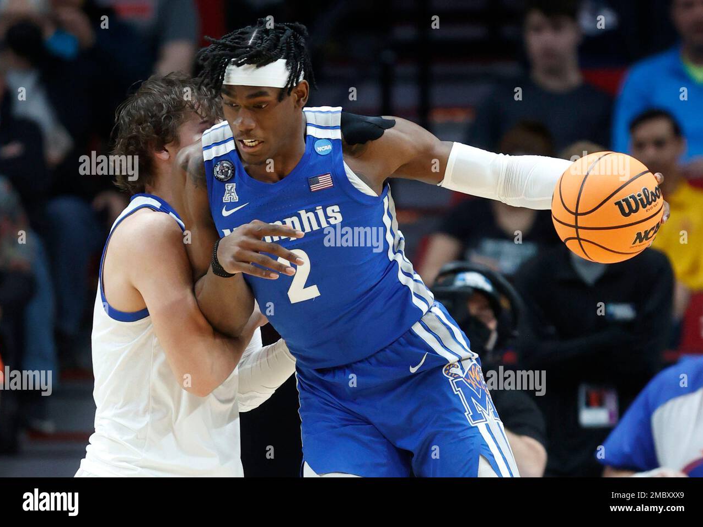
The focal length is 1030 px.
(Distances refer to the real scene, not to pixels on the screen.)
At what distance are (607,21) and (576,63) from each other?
644 millimetres

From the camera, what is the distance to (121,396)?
10.9 feet

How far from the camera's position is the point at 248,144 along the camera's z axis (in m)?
3.12

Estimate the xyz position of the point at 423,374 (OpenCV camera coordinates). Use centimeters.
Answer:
(23, 36, 333)

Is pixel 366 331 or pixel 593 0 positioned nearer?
pixel 366 331

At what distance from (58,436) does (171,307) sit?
313 cm

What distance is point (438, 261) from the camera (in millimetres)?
5691

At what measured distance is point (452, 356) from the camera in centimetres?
336

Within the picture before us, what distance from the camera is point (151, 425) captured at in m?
3.31

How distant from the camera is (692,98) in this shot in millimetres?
6480

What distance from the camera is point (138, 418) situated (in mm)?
3312

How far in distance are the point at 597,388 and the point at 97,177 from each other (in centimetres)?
338

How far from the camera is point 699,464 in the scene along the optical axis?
4.18 m

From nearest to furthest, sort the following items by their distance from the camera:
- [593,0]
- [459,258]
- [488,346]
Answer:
[488,346] → [459,258] → [593,0]

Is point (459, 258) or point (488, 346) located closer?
point (488, 346)

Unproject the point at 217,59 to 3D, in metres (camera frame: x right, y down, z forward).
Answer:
(-0.41, -0.62, 3.15)

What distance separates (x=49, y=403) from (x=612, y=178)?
4164 millimetres

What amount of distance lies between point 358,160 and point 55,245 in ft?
11.4

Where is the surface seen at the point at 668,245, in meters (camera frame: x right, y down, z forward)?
(1.79, -0.10, 5.84)

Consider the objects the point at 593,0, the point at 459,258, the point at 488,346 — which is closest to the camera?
the point at 488,346

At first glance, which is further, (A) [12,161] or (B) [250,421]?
(A) [12,161]

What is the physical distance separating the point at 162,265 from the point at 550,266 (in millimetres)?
2375

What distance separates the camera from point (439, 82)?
7.83 metres
